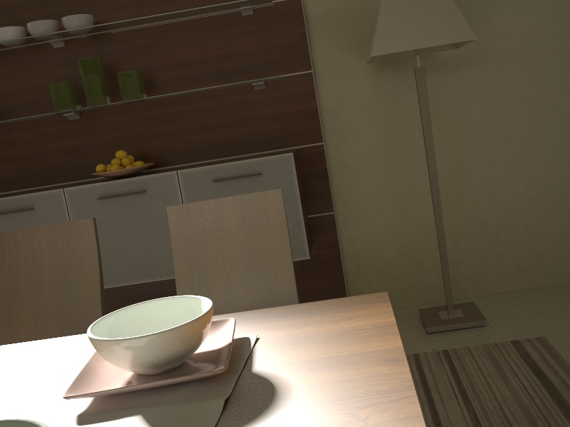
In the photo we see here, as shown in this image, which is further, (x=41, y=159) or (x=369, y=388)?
(x=41, y=159)

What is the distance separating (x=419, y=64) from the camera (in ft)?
10.3

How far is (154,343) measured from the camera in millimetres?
1077

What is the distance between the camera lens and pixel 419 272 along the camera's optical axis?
3.65 meters

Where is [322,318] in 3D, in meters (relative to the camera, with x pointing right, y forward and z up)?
(0.08, 1.34, -0.23)

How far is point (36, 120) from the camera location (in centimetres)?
364

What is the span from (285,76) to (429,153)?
3.00 feet

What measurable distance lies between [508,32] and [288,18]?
1218 millimetres

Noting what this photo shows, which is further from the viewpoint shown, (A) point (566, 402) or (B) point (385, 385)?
(A) point (566, 402)

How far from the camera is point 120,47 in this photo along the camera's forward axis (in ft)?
11.6

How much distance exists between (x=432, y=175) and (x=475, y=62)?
0.73 meters

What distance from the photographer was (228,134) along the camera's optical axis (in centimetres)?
356

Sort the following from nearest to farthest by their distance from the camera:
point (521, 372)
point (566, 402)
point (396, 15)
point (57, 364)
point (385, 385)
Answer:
point (385, 385) → point (57, 364) → point (566, 402) → point (521, 372) → point (396, 15)

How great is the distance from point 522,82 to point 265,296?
7.60 feet

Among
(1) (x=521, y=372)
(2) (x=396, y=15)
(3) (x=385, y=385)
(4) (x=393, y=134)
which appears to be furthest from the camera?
(4) (x=393, y=134)

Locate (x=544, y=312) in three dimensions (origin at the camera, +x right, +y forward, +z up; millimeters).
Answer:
(1370, 3248, -522)

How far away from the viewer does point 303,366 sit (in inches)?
43.7

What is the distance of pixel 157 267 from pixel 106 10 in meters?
1.46

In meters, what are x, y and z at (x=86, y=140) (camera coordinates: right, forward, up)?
(-1.14, 3.63, 0.42)

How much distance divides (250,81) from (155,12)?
73cm

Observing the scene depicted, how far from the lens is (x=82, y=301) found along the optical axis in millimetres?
1893

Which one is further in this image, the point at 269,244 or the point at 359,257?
the point at 359,257

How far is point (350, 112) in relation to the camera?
3526mm
